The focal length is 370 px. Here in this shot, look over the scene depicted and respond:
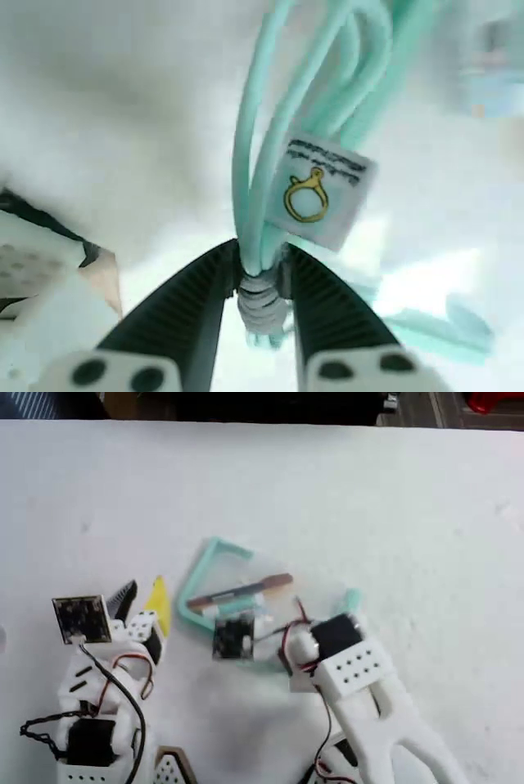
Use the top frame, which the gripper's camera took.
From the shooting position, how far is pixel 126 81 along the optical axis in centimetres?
15.5

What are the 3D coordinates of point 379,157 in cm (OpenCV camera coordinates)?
(5.3, -1.9, 17.7)

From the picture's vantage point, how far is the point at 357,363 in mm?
77

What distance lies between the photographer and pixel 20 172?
0.168 meters

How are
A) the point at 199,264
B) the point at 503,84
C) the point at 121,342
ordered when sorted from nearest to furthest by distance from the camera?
1. the point at 121,342
2. the point at 199,264
3. the point at 503,84

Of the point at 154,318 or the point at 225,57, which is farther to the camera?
the point at 225,57

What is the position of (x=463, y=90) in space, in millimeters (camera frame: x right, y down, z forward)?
(87, -48, 166)

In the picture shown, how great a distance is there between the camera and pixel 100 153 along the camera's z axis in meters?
0.168

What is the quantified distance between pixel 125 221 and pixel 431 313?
18.0 cm

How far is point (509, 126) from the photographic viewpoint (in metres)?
0.175

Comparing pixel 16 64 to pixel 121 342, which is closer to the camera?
pixel 121 342

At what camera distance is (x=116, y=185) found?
0.573 feet

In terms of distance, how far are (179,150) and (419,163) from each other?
11.5cm

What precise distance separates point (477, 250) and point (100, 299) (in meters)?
0.201

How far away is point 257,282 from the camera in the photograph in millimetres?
128

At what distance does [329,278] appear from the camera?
116mm

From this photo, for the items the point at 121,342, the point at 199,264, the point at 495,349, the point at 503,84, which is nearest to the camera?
the point at 121,342

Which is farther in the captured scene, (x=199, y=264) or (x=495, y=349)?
(x=495, y=349)

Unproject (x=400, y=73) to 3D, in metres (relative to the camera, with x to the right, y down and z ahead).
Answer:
(0.057, -0.053, 0.162)

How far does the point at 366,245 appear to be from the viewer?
0.198 m

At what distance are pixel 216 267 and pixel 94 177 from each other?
0.292 feet

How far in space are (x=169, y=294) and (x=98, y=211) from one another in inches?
3.76

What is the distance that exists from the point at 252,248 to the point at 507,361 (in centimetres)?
22.1
